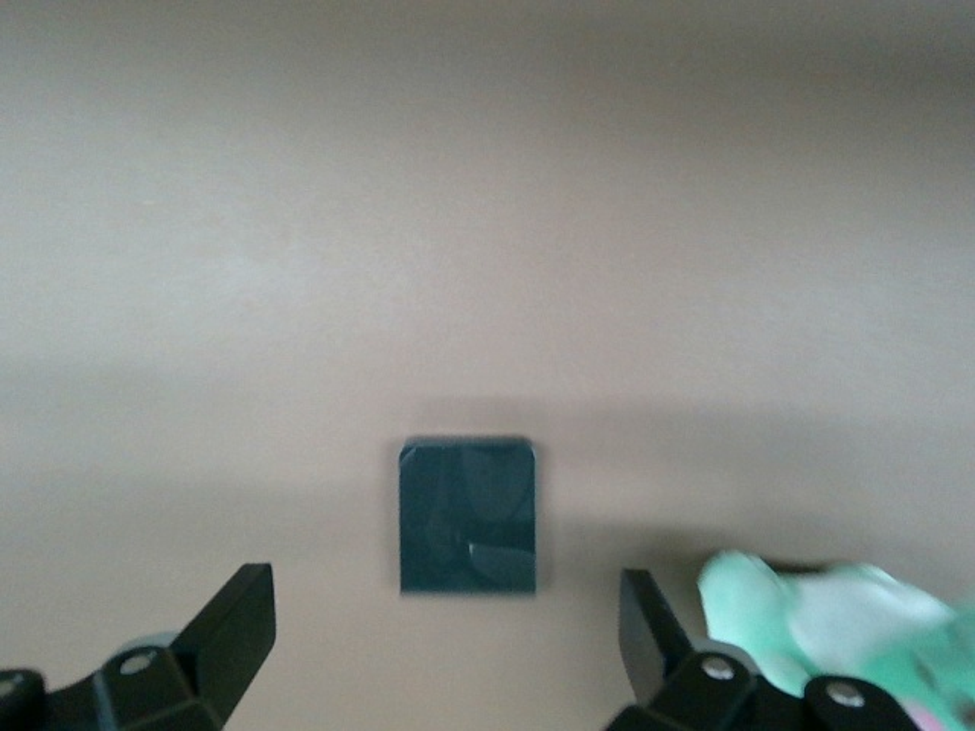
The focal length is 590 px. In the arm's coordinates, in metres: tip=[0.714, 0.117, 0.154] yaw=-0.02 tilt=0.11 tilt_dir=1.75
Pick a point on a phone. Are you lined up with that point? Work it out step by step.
Phone: pixel (468, 515)
Spot straight below the gripper: (475, 473)
Offset right in the picture ≈ -0.004 m
Offset up in the picture ≈ -0.023 m
Picture right, in the arm's axes = (cos(yaw), sin(yaw)) = (cos(-0.02), sin(-0.02)) = (1.000, -0.020)
Picture up, in the arm's axes = (-sin(yaw), cos(yaw)) = (0.020, 1.000)
Move = offset right × picture right + offset up × picture up = -0.004 × (1.000, -0.020) + (-0.023) × (0.020, 1.000) = (-0.004, -0.023) m
Target = tip + move = (0.714, 0.117) + (-0.004, -0.023) = (0.710, 0.094) m
Distance to move = √((-0.004)² + (-0.023)²) = 0.023 m
Lined up (within 0.02 m)? 0.023 ≥ 0.02, so no
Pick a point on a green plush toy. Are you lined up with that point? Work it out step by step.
Green plush toy: pixel (823, 619)
Spot straight below the gripper: (475, 473)
Offset right in the picture ≈ 0.149 m
Offset up in the picture ≈ -0.048 m
Picture right, in the arm's axes = (cos(yaw), sin(yaw)) = (cos(-0.02), sin(-0.02)) = (1.000, -0.020)
Picture up, in the arm's axes = (-sin(yaw), cos(yaw)) = (0.020, 1.000)
Move = offset right × picture right + offset up × picture up = 0.149 × (1.000, -0.020) + (-0.048) × (0.020, 1.000) = (0.148, -0.051) m
Target = tip + move = (0.714, 0.117) + (0.148, -0.051) = (0.862, 0.066) m
Distance to move = √(0.148² + (-0.051)²) = 0.157 m
Lined up (within 0.02 m)? 0.157 ≥ 0.02, so no
